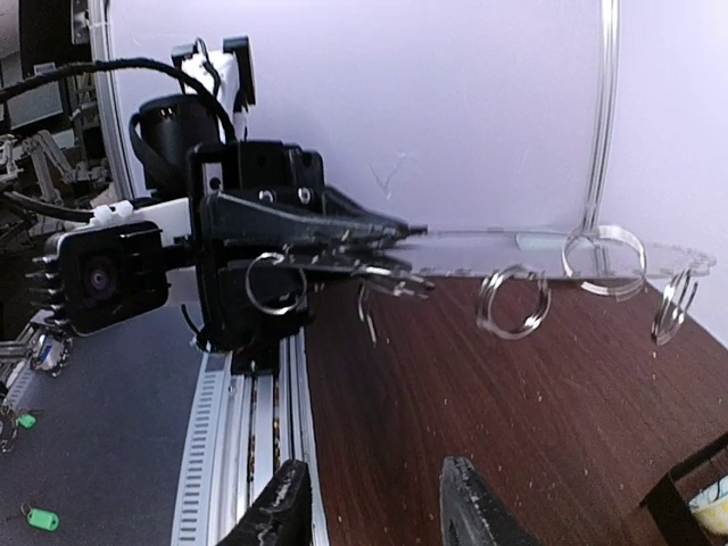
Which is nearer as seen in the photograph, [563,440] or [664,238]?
[563,440]

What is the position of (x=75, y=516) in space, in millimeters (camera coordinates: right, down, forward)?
(-329, 277, 282)

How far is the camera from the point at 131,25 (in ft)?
1.61

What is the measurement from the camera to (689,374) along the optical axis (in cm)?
43.6

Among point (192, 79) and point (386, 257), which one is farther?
point (192, 79)

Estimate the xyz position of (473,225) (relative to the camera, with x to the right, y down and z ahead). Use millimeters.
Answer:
(229, -96, 821)

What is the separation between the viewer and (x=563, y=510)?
1.008 ft

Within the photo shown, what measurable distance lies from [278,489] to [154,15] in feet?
2.40

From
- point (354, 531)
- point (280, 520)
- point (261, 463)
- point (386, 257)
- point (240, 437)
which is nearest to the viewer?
point (280, 520)

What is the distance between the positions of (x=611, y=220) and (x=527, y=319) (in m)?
0.41

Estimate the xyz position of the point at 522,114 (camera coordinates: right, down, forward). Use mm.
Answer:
(320, -323, 716)

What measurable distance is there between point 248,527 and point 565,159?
0.92 m

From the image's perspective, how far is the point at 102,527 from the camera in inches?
11.04

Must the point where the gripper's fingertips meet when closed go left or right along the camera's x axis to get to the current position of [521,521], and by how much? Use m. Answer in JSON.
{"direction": "right", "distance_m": 0.149}

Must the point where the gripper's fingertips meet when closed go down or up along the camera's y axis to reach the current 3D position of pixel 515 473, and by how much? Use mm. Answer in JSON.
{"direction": "down", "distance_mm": 165}

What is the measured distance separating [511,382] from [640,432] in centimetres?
19.2

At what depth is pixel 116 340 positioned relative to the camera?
56.0 cm

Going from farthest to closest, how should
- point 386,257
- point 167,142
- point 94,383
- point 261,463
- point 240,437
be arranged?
point 94,383 → point 240,437 → point 261,463 → point 167,142 → point 386,257

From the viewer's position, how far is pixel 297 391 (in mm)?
481

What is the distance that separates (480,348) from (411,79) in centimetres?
48.6

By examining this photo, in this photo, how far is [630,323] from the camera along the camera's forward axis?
0.56 meters

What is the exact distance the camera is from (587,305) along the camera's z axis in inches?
24.28

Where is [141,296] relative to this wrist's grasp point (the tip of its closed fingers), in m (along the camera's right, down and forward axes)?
(-0.086, -0.045, 0.035)

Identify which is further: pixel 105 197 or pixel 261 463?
pixel 105 197

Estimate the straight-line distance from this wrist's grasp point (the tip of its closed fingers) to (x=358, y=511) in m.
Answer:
0.30

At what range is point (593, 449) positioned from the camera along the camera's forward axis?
36.6 centimetres

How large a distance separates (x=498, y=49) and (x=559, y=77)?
15.8cm
